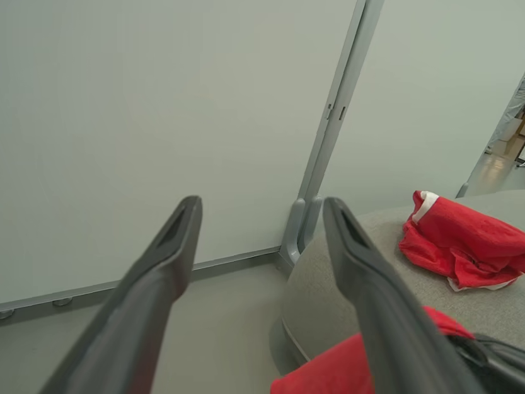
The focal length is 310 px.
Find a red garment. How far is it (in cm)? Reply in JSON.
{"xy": [462, 244], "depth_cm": 43.2}
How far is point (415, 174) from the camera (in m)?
1.103
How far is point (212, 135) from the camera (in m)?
0.609
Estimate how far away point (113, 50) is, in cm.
45.0
